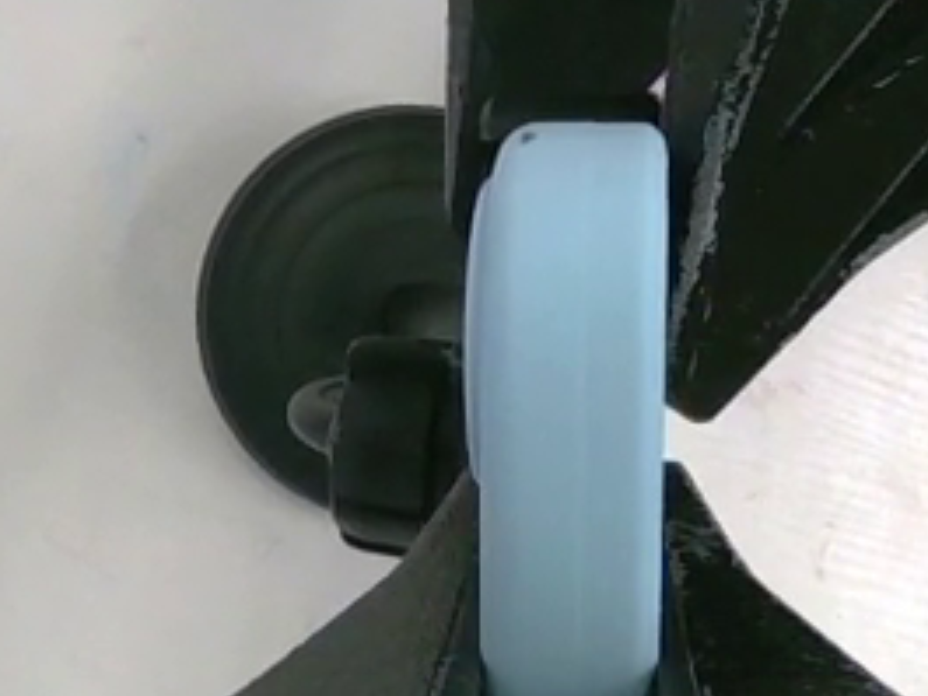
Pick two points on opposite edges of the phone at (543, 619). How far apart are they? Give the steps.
Physical span ≈ 1.3 cm
Endpoints: (471, 619), (660, 619)
Span in pixels = 660 - 471 = 189 px
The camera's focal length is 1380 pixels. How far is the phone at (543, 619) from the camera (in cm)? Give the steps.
Distance from the camera = focal length × physical span / span in pixels = 1380 × 1.3 / 189 = 9.5 cm
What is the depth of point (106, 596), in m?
0.372
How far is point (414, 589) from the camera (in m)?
0.105
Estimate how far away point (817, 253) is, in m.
0.163
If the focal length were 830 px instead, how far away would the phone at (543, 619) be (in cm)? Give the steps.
Distance from the camera = focal length × physical span / span in pixels = 830 × 1.3 / 189 = 5.7 cm
